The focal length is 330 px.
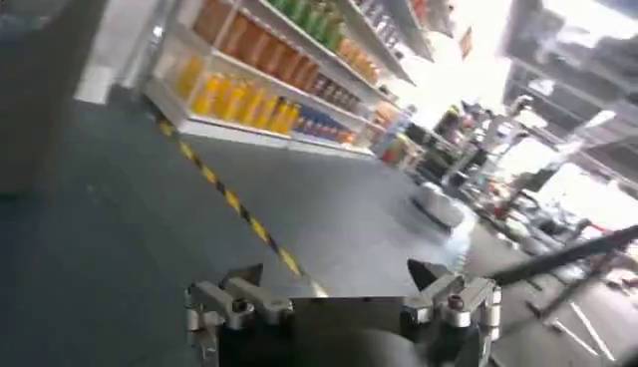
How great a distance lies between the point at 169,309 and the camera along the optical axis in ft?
2.647

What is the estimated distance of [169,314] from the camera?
796mm
